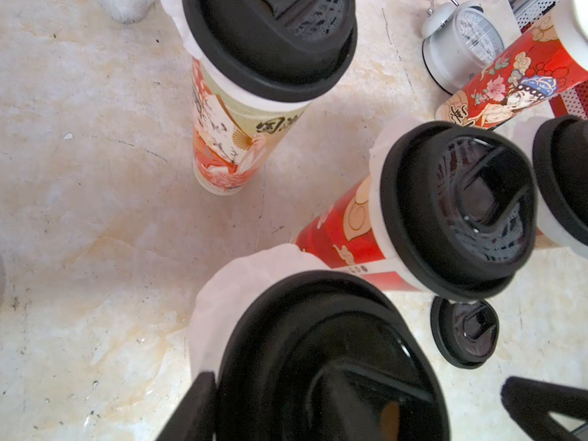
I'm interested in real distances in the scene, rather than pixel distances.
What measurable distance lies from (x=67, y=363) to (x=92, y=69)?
0.825 feet

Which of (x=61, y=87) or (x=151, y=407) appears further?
(x=61, y=87)

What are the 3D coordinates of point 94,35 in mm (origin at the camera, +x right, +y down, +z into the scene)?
(-204, -176, 274)

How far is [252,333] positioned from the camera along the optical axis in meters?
0.097

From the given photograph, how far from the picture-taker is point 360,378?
10.0cm

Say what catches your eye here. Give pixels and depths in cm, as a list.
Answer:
- table (76, 128): 24.5 cm
- white clock (462, 49): 44.2 cm

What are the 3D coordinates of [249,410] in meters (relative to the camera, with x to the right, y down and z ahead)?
(-0.014, 0.055, 0.086)

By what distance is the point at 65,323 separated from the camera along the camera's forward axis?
207 mm

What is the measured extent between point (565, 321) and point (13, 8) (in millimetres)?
758

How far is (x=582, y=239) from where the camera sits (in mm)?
199

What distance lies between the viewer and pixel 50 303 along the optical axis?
0.206 metres

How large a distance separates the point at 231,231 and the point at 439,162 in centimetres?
19.5

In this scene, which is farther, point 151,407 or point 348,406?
point 151,407

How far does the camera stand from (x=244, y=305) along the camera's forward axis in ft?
0.344

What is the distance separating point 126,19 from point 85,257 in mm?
234

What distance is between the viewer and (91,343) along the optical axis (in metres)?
0.211

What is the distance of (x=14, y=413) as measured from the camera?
18.2 centimetres

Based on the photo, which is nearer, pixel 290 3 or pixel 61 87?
pixel 290 3
